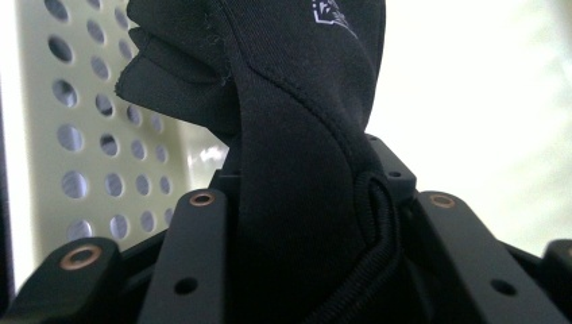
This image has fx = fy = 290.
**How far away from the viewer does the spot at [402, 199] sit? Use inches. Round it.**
3

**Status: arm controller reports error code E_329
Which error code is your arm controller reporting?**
The arm controller is reporting error code E_329.

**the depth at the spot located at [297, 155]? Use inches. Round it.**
3

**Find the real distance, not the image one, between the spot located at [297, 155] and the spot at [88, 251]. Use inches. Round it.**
2

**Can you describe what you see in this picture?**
A black cloth item with a small white print is held between dark gripper fingers, with a cream-coloured basket with round holes on the left and a pale, bright surface on the right.

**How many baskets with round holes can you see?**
I can see one basket with round holes.

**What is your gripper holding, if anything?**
I'm holding a piece of black fabric.

